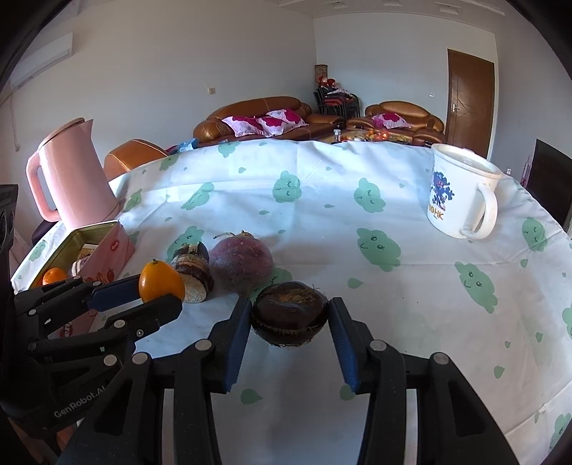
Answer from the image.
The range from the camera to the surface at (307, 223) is 254 millimeters.
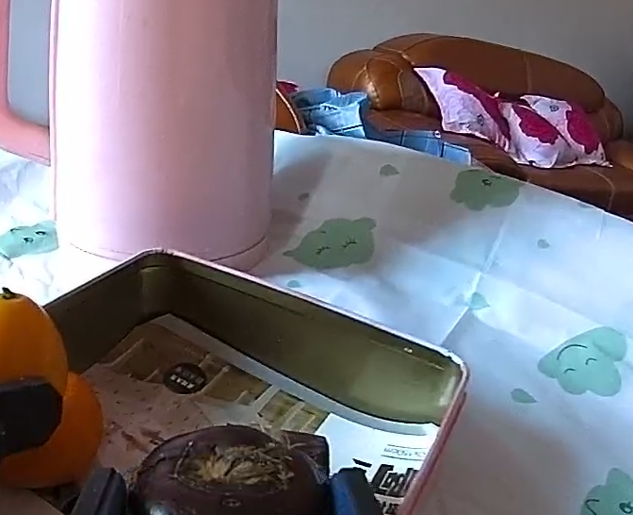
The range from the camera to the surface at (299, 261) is 361 millimeters.
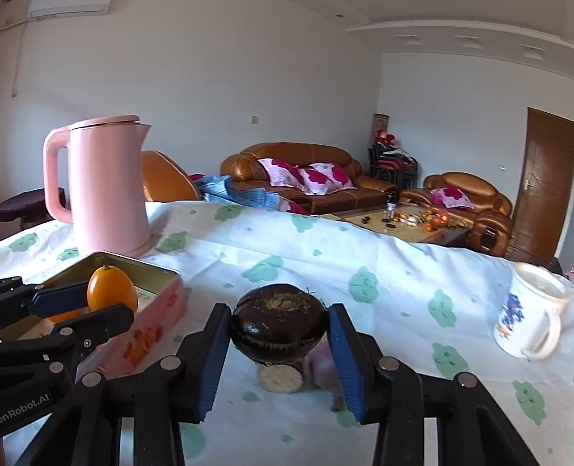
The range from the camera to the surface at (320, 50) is 3126 millimeters.
